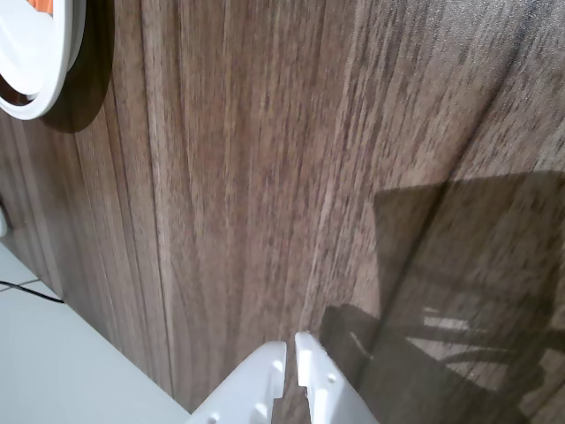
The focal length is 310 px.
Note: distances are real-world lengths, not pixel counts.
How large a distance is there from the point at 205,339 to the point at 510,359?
16.5 centimetres

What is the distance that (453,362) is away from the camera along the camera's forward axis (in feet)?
0.36

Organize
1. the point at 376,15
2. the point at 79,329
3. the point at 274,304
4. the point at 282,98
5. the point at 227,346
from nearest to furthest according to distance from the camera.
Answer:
the point at 376,15
the point at 282,98
the point at 274,304
the point at 227,346
the point at 79,329

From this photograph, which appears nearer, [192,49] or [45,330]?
[192,49]

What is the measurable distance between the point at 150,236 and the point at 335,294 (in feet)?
0.43

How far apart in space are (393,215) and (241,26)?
0.290ft

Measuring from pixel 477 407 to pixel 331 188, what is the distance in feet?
0.31

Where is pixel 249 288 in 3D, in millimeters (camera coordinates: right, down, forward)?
(-4, 30, 162)

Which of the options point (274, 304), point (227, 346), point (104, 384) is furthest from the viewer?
point (104, 384)

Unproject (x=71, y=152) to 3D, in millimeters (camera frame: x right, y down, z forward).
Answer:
(-140, -59, 231)

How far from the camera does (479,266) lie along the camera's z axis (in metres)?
0.09

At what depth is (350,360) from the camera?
0.14m

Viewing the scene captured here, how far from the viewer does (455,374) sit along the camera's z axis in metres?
0.11

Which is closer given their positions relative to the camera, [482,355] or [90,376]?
[482,355]

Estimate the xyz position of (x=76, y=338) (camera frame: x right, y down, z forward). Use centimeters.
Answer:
(-20.6, 12.1, 34.9)

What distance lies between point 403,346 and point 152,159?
0.15 meters

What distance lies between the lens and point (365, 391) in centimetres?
13.8

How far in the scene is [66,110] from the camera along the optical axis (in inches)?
8.40

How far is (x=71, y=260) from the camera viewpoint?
31.2cm

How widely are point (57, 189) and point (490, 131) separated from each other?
30.4cm

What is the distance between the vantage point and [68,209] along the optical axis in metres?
0.27

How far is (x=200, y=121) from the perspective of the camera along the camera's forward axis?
142mm

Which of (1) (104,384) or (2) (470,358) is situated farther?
(1) (104,384)
